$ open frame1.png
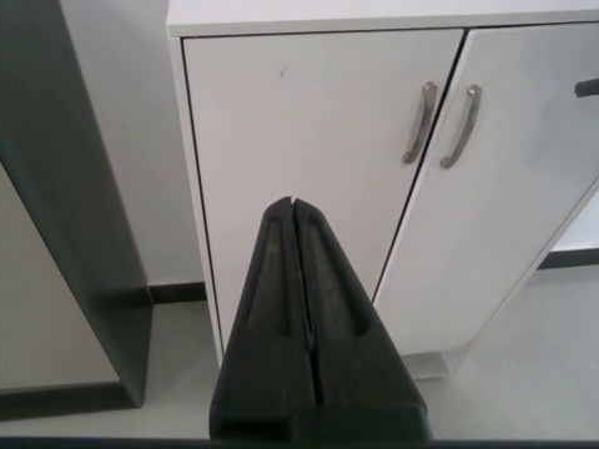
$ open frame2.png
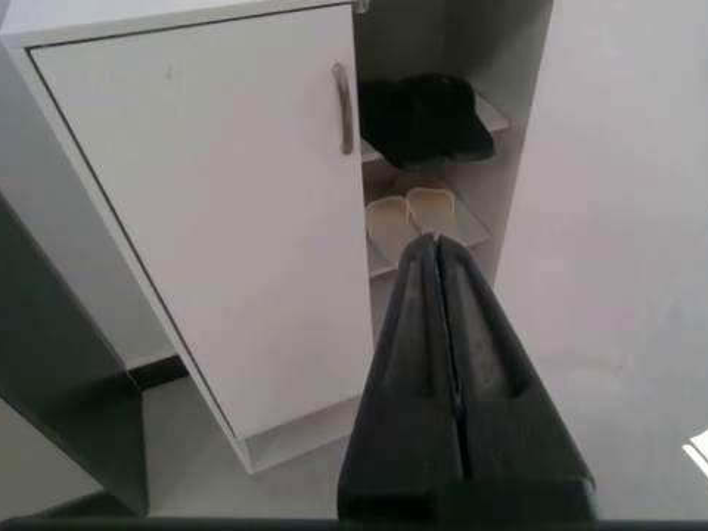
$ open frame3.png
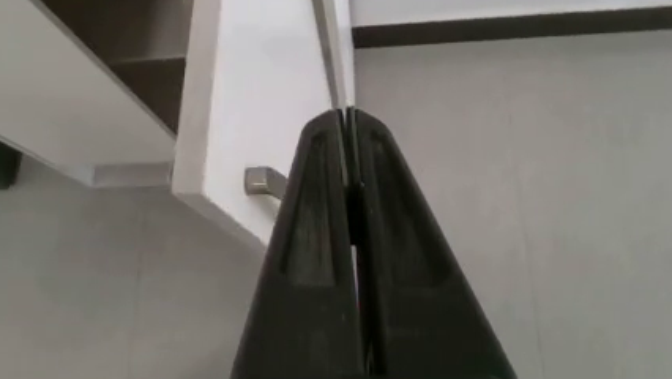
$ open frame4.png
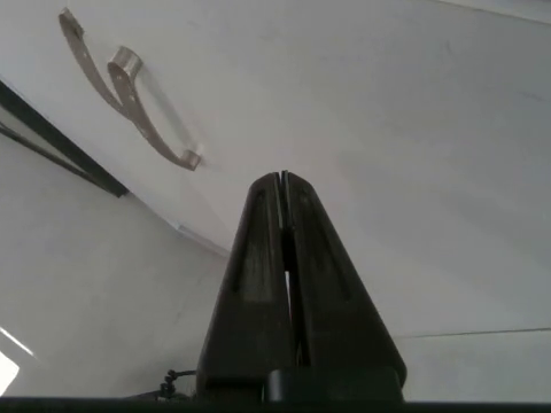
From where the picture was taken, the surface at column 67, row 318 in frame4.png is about 0.93 metres away.
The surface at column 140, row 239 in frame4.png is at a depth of 0.95 metres.
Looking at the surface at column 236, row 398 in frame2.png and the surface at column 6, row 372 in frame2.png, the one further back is the surface at column 236, row 398 in frame2.png.
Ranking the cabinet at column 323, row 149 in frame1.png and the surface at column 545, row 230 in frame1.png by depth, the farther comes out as the surface at column 545, row 230 in frame1.png.
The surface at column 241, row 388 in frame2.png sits 0.73 metres from the camera.
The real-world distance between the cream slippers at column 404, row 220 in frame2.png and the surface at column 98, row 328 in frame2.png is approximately 0.59 metres.
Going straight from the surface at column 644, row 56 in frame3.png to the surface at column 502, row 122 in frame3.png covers 0.30 metres.
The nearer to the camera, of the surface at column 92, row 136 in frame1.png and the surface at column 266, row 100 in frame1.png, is the surface at column 266, row 100 in frame1.png.
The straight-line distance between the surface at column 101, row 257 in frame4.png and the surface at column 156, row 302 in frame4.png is 0.20 metres.
